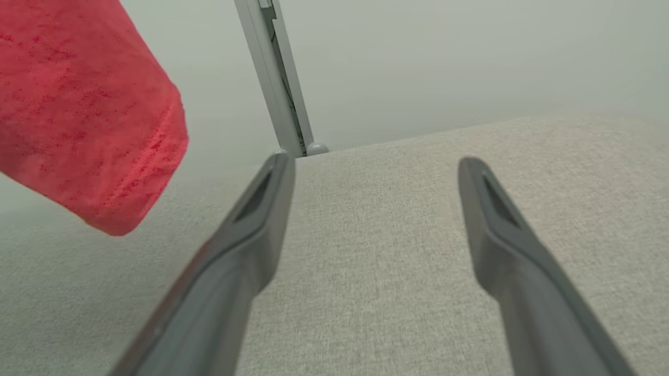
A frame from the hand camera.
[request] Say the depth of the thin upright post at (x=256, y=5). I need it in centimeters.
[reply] The thin upright post at (x=256, y=5) sits about 63.3 cm away.
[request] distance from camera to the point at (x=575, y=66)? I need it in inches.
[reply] About 25.2 in from the camera.
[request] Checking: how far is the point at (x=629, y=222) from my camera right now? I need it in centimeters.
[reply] 26.0 cm, roughly.
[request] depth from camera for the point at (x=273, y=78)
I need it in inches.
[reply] 27.3 in from the camera.
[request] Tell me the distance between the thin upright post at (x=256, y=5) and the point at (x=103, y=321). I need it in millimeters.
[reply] 501 mm or so.
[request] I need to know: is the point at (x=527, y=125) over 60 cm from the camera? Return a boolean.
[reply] False
